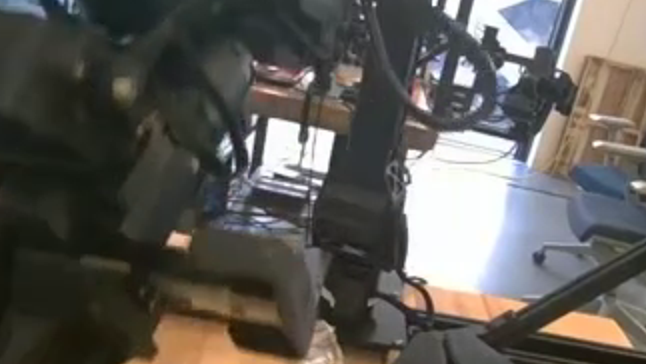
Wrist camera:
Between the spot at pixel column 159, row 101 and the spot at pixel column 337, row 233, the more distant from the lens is the spot at pixel column 337, row 233.
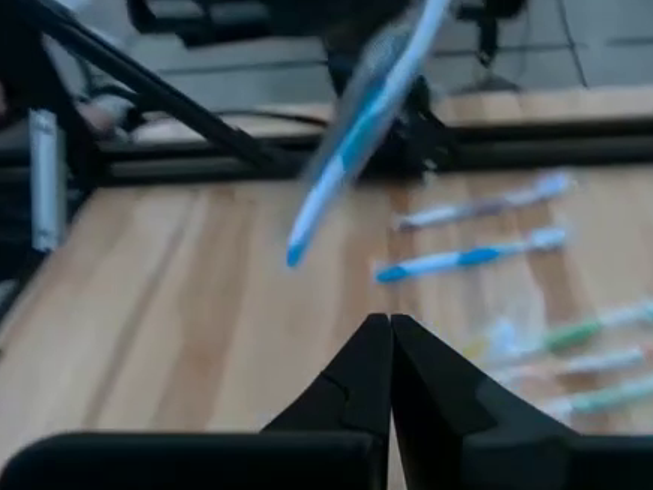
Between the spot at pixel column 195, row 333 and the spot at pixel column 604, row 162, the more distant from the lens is the spot at pixel column 604, row 162.
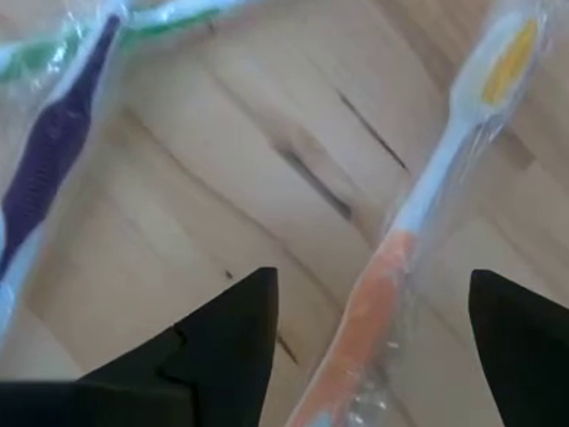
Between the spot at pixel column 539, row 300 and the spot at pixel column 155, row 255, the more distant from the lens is the spot at pixel column 155, row 255.
